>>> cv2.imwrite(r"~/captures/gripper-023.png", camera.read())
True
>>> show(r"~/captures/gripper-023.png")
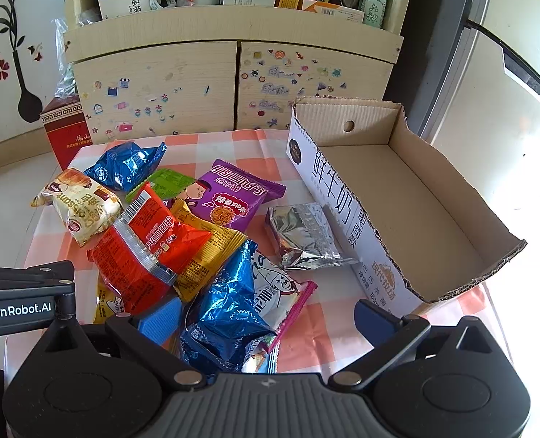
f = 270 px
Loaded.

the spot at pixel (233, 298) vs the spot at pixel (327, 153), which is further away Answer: the spot at pixel (327, 153)
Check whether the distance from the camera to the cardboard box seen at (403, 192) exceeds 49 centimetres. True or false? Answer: false
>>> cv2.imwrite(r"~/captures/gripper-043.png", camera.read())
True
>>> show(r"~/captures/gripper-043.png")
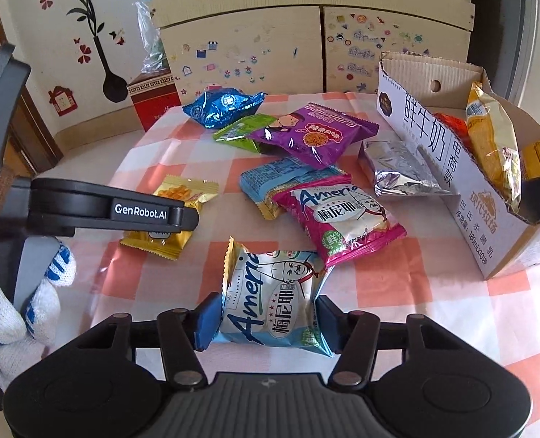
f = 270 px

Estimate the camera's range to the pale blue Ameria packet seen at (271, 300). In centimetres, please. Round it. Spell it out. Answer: thirteen centimetres
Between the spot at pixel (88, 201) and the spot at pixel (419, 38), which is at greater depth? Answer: the spot at pixel (419, 38)
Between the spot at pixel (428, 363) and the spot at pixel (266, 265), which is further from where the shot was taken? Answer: the spot at pixel (266, 265)
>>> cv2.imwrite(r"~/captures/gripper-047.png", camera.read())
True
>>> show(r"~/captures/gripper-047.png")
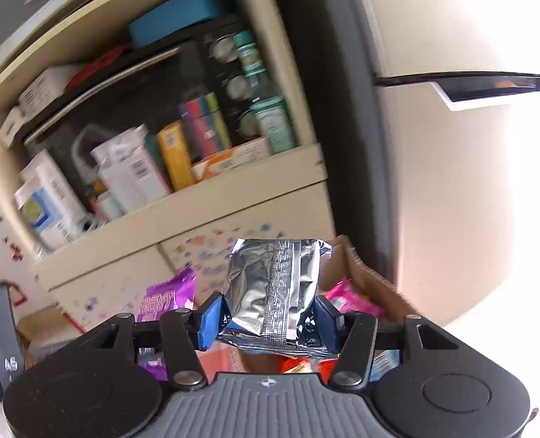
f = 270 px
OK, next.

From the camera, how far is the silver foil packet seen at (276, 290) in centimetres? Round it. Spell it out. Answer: thirteen centimetres
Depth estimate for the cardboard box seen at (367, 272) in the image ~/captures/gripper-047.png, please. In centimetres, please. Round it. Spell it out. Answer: thirty-two centimetres
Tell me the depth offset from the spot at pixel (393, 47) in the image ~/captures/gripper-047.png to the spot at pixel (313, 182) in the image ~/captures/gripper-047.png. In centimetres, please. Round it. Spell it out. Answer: seventeen centimetres
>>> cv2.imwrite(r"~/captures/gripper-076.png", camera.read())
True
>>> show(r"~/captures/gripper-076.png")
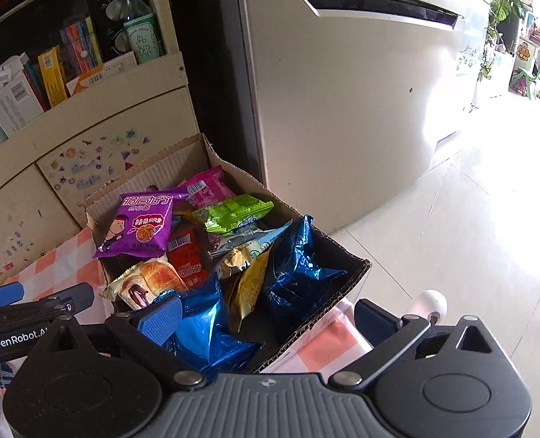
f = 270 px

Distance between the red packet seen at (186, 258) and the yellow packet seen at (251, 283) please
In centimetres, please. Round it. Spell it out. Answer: nine centimetres
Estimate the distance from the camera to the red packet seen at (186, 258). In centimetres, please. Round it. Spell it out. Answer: twenty-eight centimetres
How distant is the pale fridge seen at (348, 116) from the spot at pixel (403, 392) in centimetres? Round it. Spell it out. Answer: forty-five centimetres
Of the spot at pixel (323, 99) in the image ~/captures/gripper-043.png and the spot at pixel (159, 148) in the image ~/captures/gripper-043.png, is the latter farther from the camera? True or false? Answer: false
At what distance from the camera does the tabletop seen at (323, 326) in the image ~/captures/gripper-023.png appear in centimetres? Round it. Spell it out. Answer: twenty-two centimetres
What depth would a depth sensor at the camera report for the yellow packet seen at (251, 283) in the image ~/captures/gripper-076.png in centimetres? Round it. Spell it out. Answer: twenty-two centimetres
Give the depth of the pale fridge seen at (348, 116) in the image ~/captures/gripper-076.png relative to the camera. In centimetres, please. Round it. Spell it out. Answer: forty-three centimetres
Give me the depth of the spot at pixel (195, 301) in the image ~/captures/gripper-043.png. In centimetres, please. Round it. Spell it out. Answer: eighteen centimetres
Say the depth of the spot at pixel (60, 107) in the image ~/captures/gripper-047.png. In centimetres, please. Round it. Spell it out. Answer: thirty-one centimetres
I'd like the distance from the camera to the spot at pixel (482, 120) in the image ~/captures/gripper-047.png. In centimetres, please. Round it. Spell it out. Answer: twenty-eight centimetres
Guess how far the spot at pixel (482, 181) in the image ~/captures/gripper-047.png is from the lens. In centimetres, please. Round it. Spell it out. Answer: thirty-two centimetres
